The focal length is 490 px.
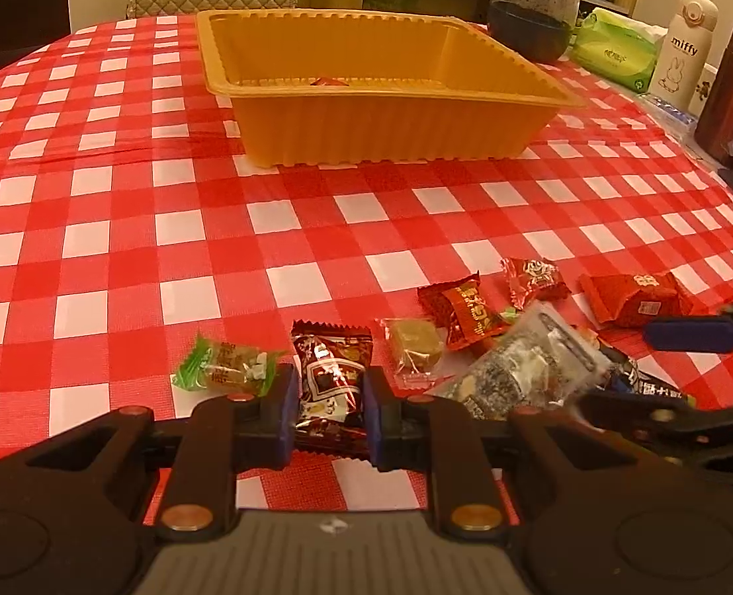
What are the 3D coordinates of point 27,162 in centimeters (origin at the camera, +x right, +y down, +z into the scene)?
(-24.0, -9.1, 28.0)

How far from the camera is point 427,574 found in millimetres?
53

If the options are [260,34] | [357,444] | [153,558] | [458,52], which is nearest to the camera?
[153,558]

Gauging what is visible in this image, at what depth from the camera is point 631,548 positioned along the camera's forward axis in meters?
0.052

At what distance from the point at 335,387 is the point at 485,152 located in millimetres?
271

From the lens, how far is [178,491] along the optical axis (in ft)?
0.216

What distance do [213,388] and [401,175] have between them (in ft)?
0.677

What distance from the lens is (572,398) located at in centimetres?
18.4

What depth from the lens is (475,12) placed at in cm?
144.0

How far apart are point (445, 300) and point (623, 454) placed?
0.552 ft

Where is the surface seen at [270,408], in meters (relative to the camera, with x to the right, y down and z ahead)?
(-0.021, 0.025, 0.105)

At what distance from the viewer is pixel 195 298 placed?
9.14 inches

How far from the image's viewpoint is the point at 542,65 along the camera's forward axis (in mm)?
607

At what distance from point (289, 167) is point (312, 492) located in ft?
0.720

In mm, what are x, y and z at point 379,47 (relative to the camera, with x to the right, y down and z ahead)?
(15, -243, 440)

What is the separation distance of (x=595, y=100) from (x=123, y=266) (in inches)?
22.36

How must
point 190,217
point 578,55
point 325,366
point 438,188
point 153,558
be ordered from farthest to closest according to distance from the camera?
point 578,55
point 438,188
point 190,217
point 325,366
point 153,558

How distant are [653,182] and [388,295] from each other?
12.96 inches

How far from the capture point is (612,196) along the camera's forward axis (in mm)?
376

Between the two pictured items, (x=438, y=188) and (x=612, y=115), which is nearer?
(x=438, y=188)

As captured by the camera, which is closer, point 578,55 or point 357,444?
point 357,444

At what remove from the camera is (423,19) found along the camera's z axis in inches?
17.37

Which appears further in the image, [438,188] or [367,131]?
[438,188]
